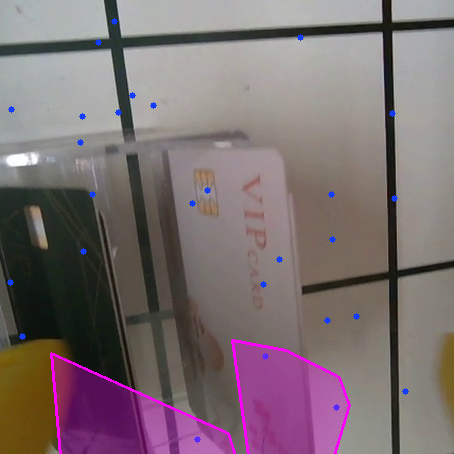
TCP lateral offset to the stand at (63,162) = 0.064m left
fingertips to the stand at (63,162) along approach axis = 0.066m
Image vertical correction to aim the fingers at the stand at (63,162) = up
